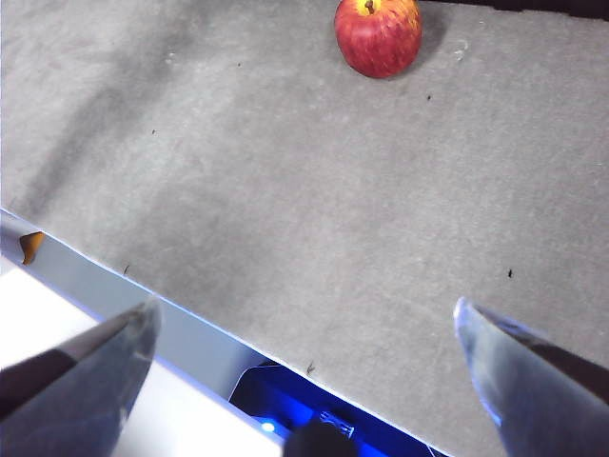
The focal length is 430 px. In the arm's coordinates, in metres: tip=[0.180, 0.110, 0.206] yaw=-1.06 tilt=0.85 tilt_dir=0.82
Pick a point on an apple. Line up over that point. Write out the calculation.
Apple: pixel (377, 30)
Going straight down, the gripper lands at: (400, 374)
Offset right in the picture ≈ 0.009 m (measured in the arm's xy plane; from this camera angle, the point appears left of the landing spot)
Offset up in the picture ≈ 0.252 m
Picture right, in the arm's axes = (cos(yaw), sin(yaw)) = (cos(-1.06), sin(-1.06)) = (0.489, -0.872)
Picture up, in the arm's axes = (-sin(yaw), cos(yaw)) = (0.872, 0.489)
Move = offset right * picture right + offset up * picture up = 0.009 * (0.489, -0.872) + 0.252 * (0.872, 0.489) = (0.224, 0.115) m
Goal = tip + move = (0.180, 0.110) + (0.224, 0.115) = (0.404, 0.225) m
Length of the move = sqrt(0.224^2 + 0.115^2) = 0.252 m
Lined up before moving (within 0.02 m)? 0.252 >= 0.02, so no
